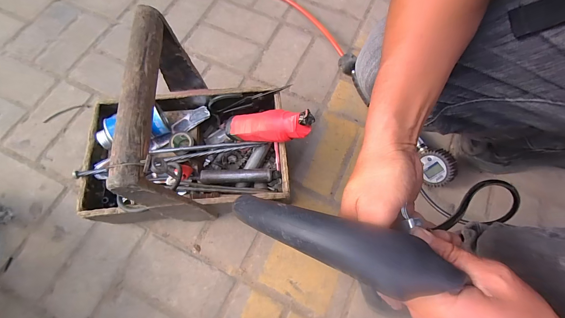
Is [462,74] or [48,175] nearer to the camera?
[462,74]

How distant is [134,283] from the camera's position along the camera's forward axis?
1.558 feet

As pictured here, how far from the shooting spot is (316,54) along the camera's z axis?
2.236 feet

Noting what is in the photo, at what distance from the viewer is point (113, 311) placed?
457 mm

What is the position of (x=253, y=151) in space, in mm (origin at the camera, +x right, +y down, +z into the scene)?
(-57, -15, 518)

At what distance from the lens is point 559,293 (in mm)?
233

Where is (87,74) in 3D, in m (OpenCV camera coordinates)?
(-0.476, -0.207, 0.636)

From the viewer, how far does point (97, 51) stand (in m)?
0.66

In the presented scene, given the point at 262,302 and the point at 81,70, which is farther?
the point at 81,70

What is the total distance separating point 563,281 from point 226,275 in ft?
1.46

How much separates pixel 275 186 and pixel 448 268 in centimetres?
36.1

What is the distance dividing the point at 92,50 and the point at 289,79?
51.0cm

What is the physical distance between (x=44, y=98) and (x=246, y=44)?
48.8 centimetres

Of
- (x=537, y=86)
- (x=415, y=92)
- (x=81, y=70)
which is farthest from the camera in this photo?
(x=81, y=70)

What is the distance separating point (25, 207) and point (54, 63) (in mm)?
356

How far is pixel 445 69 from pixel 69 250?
2.171 ft

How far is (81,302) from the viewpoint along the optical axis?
464 mm

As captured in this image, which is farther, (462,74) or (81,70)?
(81,70)

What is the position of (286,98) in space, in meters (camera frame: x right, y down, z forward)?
(0.009, -0.145, 0.624)

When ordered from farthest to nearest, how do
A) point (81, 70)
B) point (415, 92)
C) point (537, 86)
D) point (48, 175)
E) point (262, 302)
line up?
point (81, 70) > point (48, 175) > point (262, 302) > point (537, 86) > point (415, 92)

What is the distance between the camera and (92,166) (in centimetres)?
46.2

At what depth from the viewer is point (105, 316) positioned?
45.6 centimetres

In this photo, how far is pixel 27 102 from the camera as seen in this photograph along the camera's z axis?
1.954 feet
